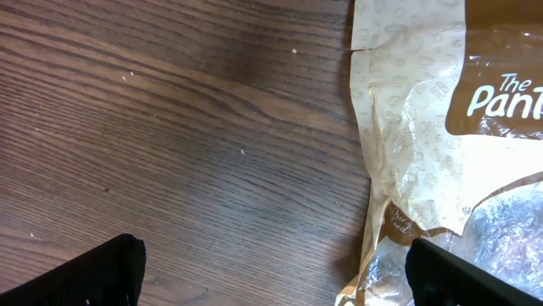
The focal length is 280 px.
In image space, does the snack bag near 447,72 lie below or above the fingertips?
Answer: above
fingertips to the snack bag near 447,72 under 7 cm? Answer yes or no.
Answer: no
